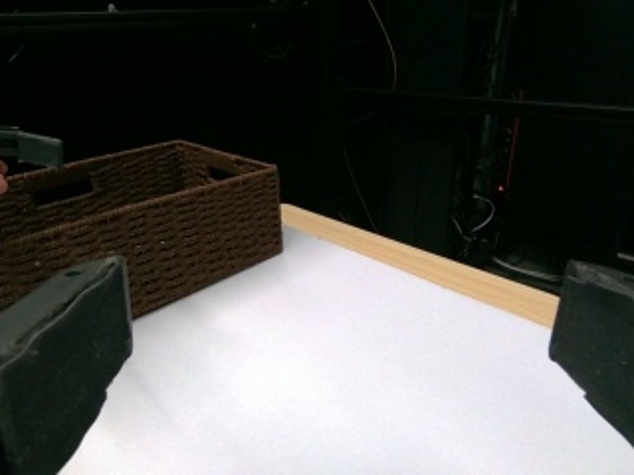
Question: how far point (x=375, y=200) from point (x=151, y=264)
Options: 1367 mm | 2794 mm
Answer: 1367 mm

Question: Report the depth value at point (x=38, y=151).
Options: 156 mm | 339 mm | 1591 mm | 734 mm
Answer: 339 mm

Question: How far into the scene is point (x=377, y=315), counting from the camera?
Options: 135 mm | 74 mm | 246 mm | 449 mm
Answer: 449 mm

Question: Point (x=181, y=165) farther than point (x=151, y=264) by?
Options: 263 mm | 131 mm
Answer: 263 mm

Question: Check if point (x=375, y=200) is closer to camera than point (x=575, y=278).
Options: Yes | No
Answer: No

